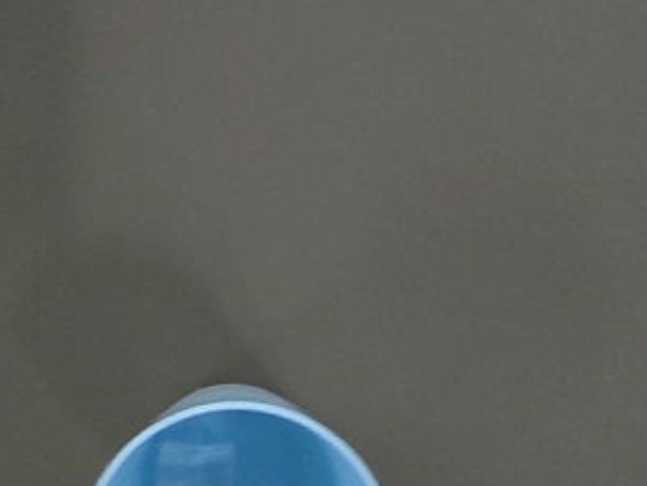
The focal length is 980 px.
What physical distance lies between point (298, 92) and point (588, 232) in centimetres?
10.5

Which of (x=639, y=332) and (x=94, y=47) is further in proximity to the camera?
(x=639, y=332)

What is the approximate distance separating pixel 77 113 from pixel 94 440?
0.106 m

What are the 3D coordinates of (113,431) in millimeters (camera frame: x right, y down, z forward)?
(-68, 61, 316)

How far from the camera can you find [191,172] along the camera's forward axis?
31.6 centimetres

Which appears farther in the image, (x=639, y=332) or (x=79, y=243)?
(x=639, y=332)

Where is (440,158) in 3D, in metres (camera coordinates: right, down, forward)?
(0.038, -0.028, 0.325)

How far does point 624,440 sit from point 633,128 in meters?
0.102

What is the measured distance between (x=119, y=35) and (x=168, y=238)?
0.068 metres

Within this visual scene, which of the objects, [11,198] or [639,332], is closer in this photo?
[11,198]

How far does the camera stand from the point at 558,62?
328 mm

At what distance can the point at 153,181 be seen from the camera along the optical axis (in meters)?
0.315

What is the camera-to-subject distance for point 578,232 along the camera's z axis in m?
0.330

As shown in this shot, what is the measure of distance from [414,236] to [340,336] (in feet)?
0.133

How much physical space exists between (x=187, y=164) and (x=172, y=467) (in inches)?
3.78

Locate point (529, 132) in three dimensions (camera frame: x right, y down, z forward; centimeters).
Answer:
(6.7, -3.6, 32.8)

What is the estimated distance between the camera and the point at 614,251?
13.06 inches

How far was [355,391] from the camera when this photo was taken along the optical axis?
324mm

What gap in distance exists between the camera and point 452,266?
326 millimetres

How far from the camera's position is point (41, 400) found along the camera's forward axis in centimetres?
31.3

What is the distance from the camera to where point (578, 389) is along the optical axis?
33.1 cm
